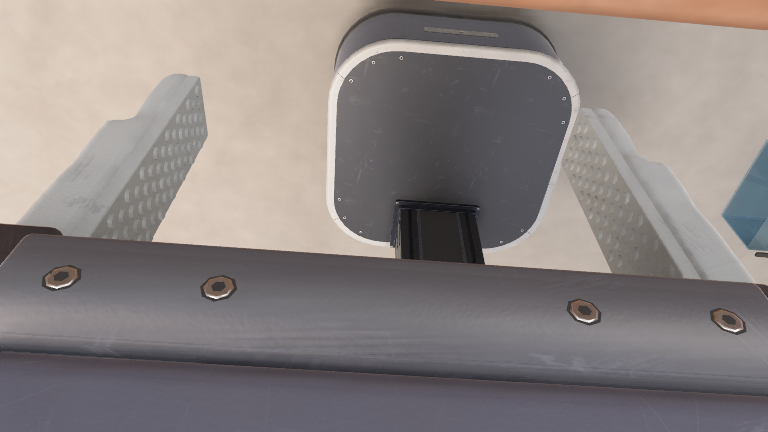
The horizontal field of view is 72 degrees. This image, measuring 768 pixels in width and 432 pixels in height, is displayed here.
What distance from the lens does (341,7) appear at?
1.128 meters

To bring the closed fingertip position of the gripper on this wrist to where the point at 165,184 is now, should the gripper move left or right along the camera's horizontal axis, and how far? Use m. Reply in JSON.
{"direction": "left", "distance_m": 0.055}

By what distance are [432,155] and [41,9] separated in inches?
35.24

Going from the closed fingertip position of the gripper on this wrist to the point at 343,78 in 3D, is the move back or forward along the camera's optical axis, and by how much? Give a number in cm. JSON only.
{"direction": "forward", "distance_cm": 80.1}

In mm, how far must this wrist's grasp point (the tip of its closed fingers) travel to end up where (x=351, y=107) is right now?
856

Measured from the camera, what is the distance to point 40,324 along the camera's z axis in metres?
0.065

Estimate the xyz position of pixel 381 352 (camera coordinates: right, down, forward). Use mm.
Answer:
(0, 17, 66)

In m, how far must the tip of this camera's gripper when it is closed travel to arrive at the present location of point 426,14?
0.966

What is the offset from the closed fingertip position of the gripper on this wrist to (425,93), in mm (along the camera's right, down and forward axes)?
(75, -197, 816)

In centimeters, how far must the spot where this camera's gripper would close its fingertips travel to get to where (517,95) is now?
87.5

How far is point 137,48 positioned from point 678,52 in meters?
1.209

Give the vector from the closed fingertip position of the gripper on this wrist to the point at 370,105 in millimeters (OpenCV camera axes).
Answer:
(-27, -178, 832)

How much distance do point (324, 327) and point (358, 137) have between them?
0.984 meters

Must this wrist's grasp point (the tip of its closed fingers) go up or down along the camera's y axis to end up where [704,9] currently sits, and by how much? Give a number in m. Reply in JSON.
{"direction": "up", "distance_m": 0.088}

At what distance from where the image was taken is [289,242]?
5.061ft

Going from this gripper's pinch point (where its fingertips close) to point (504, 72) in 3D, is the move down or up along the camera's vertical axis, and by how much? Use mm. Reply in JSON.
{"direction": "up", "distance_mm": 229}

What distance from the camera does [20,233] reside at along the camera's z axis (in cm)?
9.0

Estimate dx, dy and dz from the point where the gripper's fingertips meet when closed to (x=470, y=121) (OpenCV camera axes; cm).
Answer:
(16.3, -15.2, 85.1)

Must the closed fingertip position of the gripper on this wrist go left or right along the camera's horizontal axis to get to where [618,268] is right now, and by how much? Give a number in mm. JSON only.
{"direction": "right", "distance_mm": 54}

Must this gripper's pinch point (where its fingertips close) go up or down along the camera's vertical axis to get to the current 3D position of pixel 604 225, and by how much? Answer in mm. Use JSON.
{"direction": "down", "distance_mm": 31}
